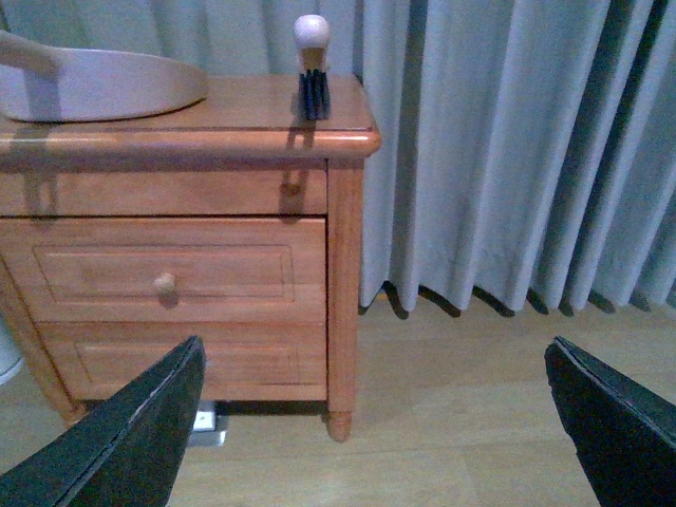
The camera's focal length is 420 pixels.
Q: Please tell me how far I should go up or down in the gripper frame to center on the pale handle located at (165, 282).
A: 19.1 centimeters down
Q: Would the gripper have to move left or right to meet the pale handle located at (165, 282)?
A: left
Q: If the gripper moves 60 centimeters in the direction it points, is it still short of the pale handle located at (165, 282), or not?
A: no
